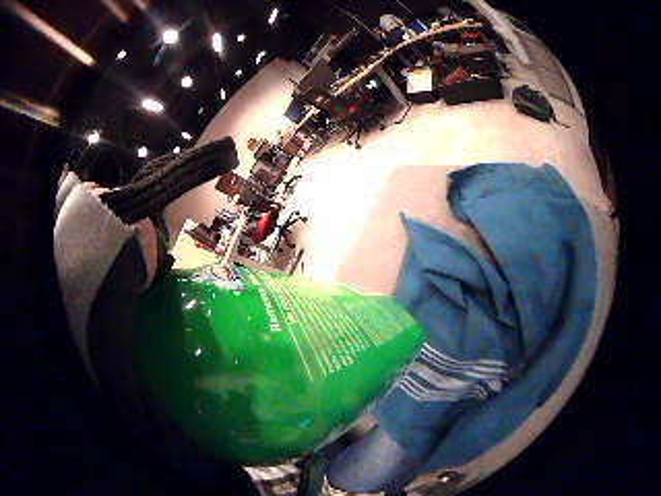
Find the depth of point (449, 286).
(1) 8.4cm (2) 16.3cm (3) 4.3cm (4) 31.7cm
2
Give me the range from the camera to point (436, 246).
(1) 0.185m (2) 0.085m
1
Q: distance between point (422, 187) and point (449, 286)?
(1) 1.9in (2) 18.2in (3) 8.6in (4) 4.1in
3
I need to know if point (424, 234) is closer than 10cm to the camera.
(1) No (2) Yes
1
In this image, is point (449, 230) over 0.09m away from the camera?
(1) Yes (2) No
1
